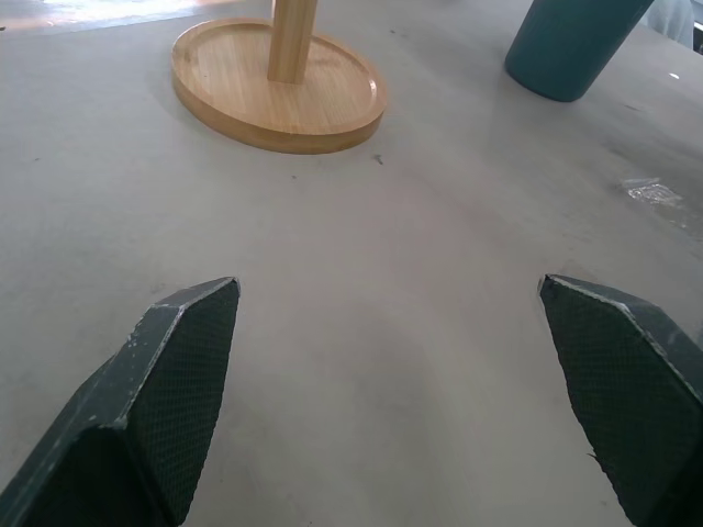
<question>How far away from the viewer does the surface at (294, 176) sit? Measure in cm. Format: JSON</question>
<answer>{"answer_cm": 21.8}</answer>
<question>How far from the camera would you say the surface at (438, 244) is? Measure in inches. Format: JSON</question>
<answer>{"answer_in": 8.2}</answer>
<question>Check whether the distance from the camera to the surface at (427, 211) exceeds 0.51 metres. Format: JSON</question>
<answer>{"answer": false}</answer>
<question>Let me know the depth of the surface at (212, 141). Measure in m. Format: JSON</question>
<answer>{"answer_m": 0.221}</answer>
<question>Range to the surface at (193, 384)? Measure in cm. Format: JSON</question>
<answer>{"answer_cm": 7.4}</answer>
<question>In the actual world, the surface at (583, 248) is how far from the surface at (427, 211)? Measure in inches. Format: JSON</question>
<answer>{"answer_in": 3.6}</answer>
